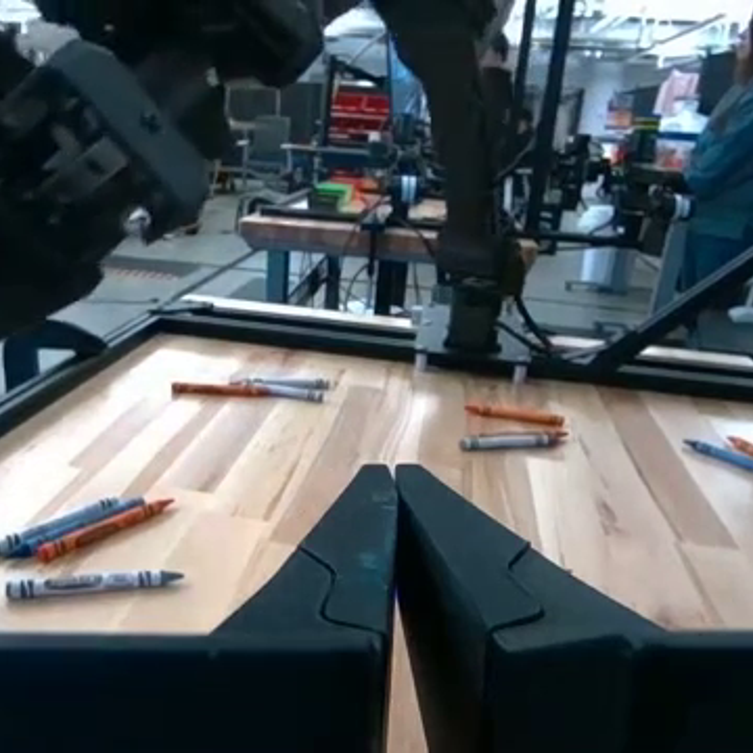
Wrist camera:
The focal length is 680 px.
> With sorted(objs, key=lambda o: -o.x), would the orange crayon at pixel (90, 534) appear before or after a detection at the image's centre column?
after
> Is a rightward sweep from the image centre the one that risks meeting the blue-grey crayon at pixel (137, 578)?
no
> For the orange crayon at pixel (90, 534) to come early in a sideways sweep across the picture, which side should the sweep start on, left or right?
left
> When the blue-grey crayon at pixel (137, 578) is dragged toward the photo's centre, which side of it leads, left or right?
right
